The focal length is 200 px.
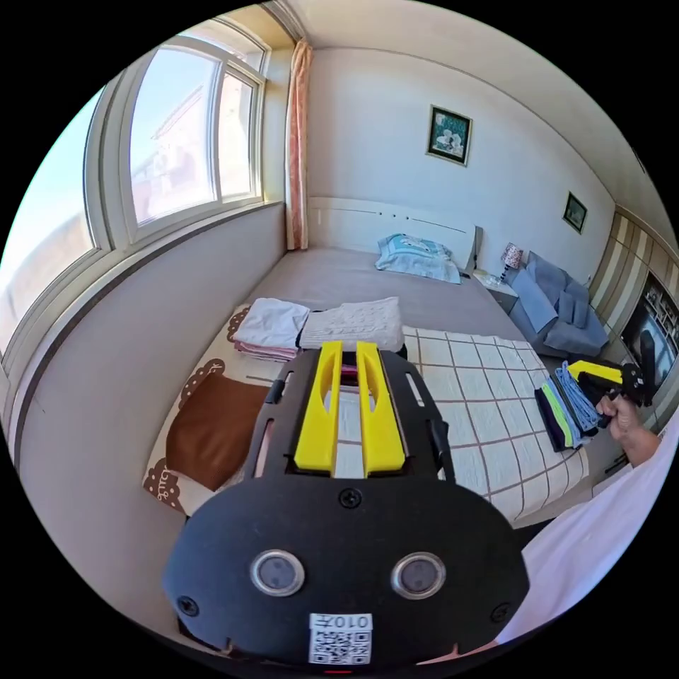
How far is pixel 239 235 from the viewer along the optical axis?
1.001 m

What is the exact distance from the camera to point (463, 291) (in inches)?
62.69

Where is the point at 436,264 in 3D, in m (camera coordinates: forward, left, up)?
(1.723, -0.930, 0.801)

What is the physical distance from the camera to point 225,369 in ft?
2.538

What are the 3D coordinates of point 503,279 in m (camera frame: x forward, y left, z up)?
(2.104, -2.242, 0.935)

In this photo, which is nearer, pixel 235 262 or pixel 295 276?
pixel 235 262

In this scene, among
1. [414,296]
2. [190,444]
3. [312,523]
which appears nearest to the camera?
[312,523]

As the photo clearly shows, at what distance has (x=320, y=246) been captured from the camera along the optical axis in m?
2.125

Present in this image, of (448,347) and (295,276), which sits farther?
(295,276)

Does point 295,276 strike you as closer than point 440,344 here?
No

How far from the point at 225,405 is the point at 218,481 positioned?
0.242 meters

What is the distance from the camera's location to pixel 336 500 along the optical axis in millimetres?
46

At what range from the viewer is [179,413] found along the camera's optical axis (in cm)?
49.1

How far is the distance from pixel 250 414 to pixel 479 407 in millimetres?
889

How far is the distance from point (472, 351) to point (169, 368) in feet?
4.881

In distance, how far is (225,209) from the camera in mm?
1035

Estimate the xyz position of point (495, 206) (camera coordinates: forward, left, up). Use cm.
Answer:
(159.5, -188.2, 171.3)

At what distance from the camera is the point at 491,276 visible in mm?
2140

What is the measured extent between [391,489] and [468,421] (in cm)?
82.5

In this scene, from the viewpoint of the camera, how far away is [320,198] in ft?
6.015

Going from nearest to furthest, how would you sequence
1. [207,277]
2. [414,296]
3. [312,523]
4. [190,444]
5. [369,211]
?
[312,523]
[190,444]
[207,277]
[414,296]
[369,211]

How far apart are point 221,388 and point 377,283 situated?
1.300 metres

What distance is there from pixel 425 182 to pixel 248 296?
7.155 ft
